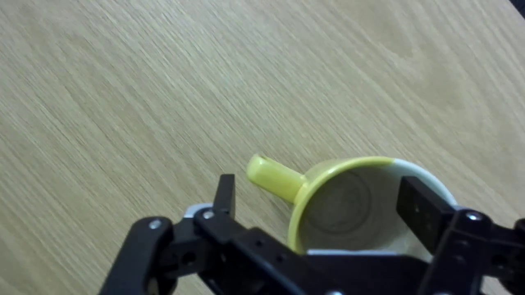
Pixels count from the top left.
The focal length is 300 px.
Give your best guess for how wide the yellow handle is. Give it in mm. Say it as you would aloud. Eighteen millimetres
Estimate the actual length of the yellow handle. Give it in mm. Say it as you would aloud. Thirty-three millimetres
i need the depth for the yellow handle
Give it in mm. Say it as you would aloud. One hundred seventy-five millimetres
